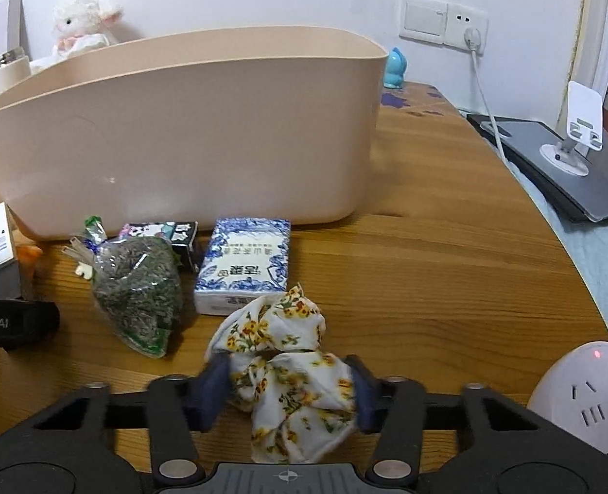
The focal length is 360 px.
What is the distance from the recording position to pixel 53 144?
17.0cm

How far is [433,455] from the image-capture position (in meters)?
0.130

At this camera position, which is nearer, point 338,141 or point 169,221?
point 338,141

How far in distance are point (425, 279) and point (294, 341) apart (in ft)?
0.394

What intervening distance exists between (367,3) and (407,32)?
0.090 metres

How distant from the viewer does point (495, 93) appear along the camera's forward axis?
623mm

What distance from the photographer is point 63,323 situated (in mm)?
178

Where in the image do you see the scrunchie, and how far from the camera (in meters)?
(289, 366), 0.116 meters

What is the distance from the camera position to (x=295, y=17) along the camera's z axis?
1.850ft

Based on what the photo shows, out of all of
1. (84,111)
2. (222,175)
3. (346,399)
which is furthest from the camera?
(222,175)

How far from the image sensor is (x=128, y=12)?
53.8cm

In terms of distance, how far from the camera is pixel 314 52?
12.80 inches

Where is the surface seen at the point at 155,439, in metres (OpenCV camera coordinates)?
(-0.030, 0.039, 0.062)

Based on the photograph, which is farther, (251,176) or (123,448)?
(251,176)

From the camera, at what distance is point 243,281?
17.9cm

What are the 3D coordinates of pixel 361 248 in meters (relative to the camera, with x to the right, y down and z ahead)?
(0.037, 0.001, 0.236)

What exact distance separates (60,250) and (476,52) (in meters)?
0.725

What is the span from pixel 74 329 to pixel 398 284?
19.3 centimetres
